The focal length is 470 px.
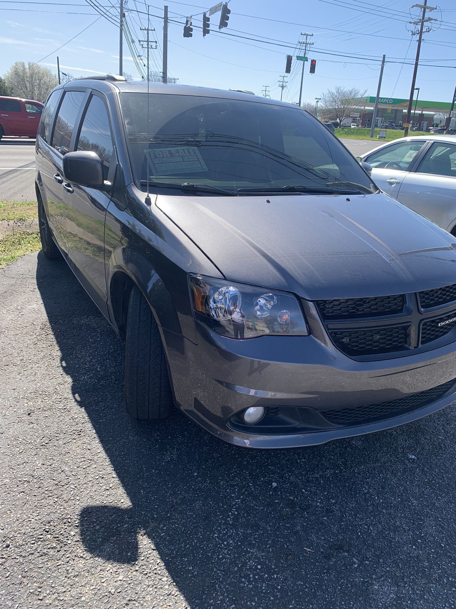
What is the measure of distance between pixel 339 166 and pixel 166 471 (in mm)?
2362

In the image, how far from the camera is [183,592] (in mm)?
1710

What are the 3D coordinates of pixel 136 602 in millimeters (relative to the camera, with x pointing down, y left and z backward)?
(1065, 329, -1668)

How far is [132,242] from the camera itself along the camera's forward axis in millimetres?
2395

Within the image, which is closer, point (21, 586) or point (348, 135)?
point (21, 586)

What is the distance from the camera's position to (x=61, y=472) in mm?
2260

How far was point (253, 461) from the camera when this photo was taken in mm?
2412

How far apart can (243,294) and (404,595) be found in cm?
128

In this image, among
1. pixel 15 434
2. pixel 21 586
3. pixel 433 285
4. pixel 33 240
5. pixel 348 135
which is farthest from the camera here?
pixel 348 135

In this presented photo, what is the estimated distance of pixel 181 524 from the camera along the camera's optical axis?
78.7 inches

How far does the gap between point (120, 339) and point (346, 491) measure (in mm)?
1957

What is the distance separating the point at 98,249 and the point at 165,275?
1008 mm

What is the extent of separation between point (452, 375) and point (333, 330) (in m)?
0.83

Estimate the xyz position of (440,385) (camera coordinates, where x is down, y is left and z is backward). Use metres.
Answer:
(0.41, -1.07, -2.35)

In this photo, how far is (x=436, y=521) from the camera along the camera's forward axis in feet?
6.84

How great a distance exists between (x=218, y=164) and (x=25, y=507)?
6.86ft

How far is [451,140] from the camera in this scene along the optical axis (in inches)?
215

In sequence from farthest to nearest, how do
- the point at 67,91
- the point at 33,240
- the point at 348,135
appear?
the point at 348,135, the point at 33,240, the point at 67,91

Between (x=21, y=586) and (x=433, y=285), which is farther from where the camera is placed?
(x=433, y=285)

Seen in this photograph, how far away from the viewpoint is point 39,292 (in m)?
4.55

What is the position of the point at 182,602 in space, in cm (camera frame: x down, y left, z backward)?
(107, 16, -167)

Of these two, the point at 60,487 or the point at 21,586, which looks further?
the point at 60,487

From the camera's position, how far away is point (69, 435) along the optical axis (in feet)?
8.33
